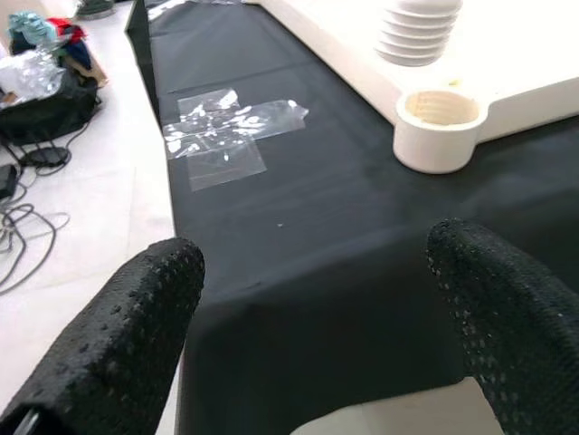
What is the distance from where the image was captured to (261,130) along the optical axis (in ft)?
1.03

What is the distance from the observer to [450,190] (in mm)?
236

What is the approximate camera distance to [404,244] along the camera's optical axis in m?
0.21

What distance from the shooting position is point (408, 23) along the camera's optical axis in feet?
0.81

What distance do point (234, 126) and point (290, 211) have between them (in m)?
0.12

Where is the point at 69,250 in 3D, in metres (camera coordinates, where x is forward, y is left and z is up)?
(1.161, 0.713, -0.106)

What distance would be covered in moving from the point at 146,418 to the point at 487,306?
0.07m

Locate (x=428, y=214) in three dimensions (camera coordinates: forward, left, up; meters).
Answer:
(0.224, -0.083, 0.002)

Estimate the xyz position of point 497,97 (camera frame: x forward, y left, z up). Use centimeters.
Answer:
(24.1, -13.5, 7.9)

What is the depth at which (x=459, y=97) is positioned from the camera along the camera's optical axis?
9.38 inches

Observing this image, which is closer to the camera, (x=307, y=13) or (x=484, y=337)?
(x=484, y=337)

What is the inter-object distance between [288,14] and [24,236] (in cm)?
122.4

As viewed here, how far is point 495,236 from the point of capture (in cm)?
8.3

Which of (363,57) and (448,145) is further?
(363,57)

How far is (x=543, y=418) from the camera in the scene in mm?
60

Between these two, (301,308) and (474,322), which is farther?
(301,308)

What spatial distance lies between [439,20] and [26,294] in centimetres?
123.8

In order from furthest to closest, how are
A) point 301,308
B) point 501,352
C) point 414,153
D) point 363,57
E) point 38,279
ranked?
point 38,279 → point 363,57 → point 414,153 → point 301,308 → point 501,352

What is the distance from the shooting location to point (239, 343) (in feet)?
0.67

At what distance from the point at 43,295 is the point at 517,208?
1204 millimetres

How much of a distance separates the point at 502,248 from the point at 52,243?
1393 millimetres

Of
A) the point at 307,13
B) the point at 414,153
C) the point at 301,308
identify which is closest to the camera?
the point at 301,308

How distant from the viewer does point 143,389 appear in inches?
2.57
